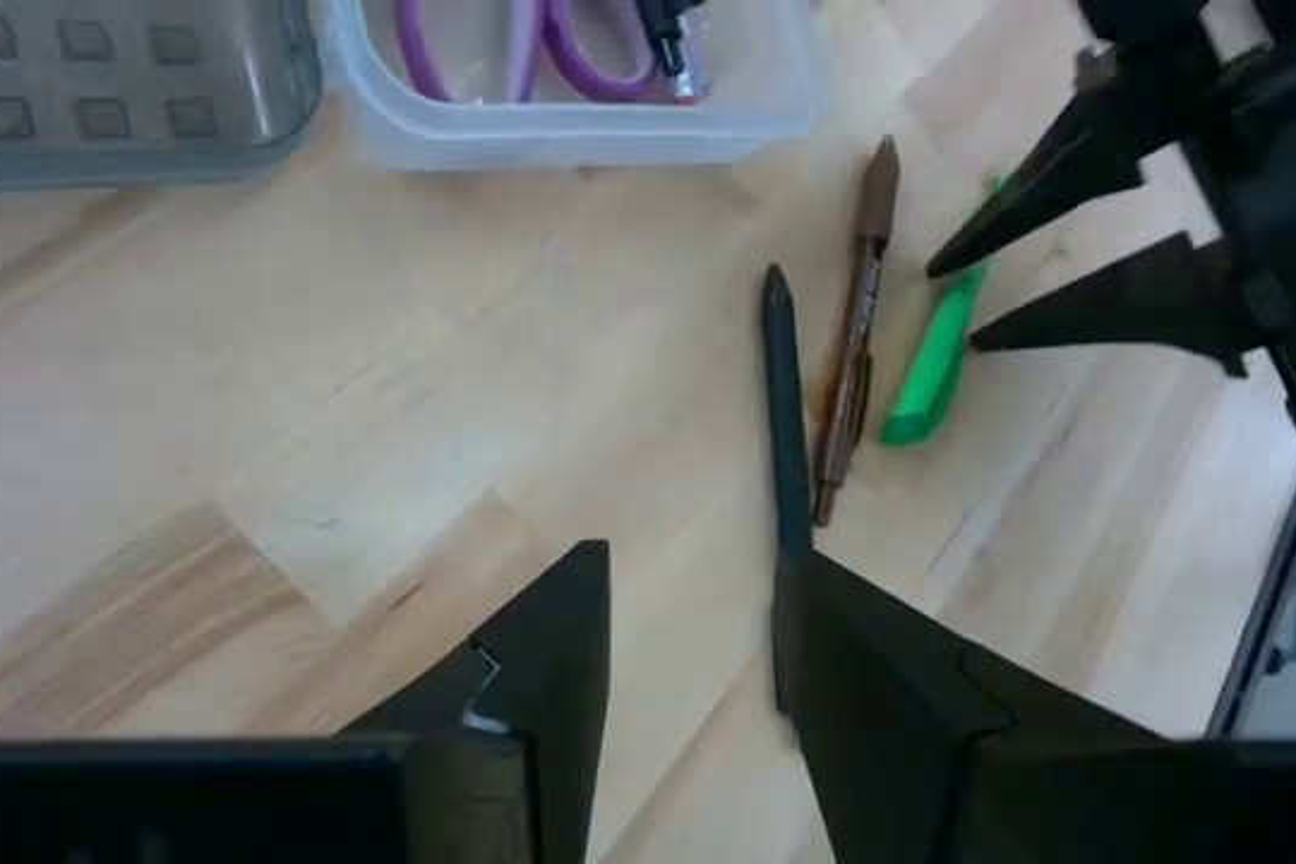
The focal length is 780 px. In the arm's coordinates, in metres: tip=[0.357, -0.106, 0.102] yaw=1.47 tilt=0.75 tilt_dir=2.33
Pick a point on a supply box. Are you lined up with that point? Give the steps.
Supply box: at (567, 121)
Spot straight below the gripper: (467, 584)
Offset right in the image ≈ 0.005 m
Offset up in the image ≈ 0.102 m
Image right, in the arm's axes = (cos(yaw), sin(yaw)) = (cos(1.47), sin(1.47)) = (0.101, 0.995)
Image up, in the arm's axes = (-sin(yaw), cos(yaw)) = (-0.995, 0.101)
Move = offset right * image right + offset up * image up = 0.005 * (0.101, 0.995) + 0.102 * (-0.995, 0.101) = (-0.101, 0.015) m
Goal = tip + move = (0.357, -0.106) + (-0.101, 0.015) = (0.256, -0.091) m
Distance to move = sqrt((-0.101)^2 + 0.015^2) = 0.102 m
Lined up (within 0.02 m)? 0.102 >= 0.02, so no
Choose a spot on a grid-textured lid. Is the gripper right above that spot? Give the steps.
Grid-textured lid: at (66, 87)
Spot straight below the gripper: (467, 584)
Offset right in the image ≈ -0.092 m
Offset up in the image ≈ 0.101 m
Image right, in the arm's axes = (cos(yaw), sin(yaw)) = (cos(1.47), sin(1.47)) = (0.101, 0.995)
Image up, in the arm's axes = (-sin(yaw), cos(yaw)) = (-0.995, 0.101)
Move = offset right * image right + offset up * image up = -0.092 * (0.101, 0.995) + 0.101 * (-0.995, 0.101) = (-0.110, -0.081) m
Goal = tip + move = (0.357, -0.106) + (-0.110, -0.081) = (0.247, -0.187) m
Distance to move = sqrt((-0.110)^2 + (-0.081)^2) = 0.137 m
Lined up (within 0.02 m)? 0.137 >= 0.02, so no
